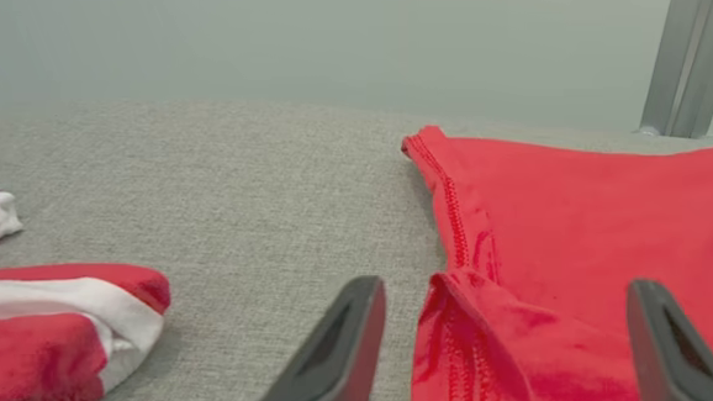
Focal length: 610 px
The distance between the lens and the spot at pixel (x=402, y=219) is 27 cm.
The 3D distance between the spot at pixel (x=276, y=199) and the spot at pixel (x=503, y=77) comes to 43 cm.
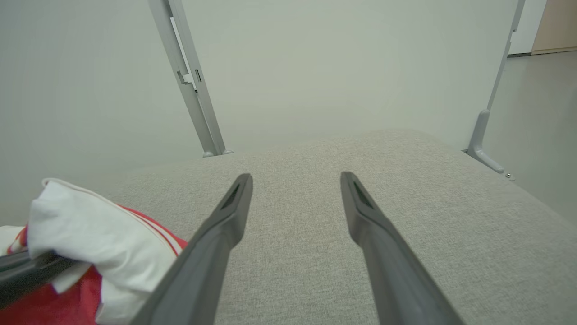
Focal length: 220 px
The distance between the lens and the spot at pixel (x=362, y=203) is 9 cm.
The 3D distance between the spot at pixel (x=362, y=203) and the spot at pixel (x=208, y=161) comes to 39 cm.
